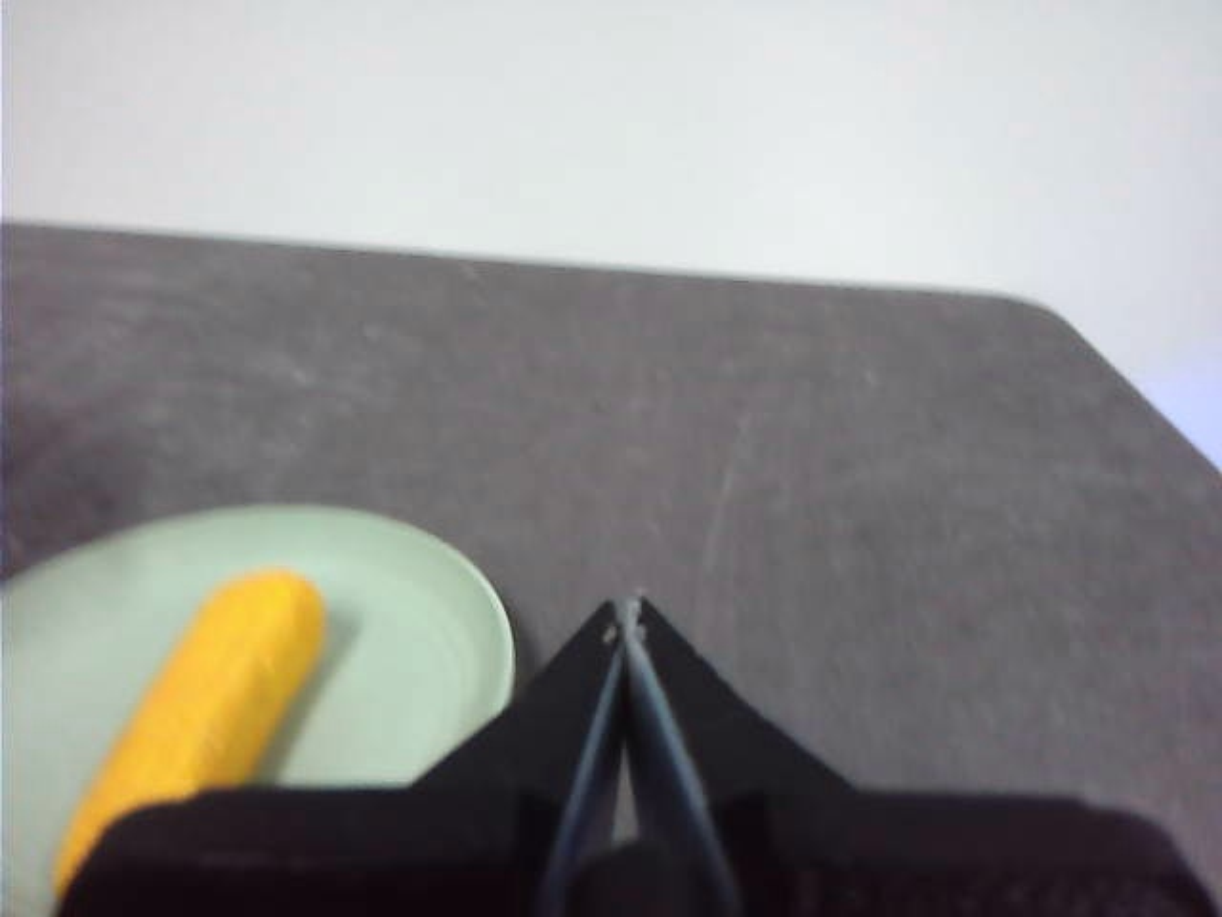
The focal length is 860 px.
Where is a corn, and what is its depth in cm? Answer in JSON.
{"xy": [201, 726], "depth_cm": 25.6}
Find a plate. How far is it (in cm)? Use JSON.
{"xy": [413, 673], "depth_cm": 32.7}
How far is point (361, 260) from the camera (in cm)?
75.6
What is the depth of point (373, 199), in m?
0.771
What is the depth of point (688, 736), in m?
0.089
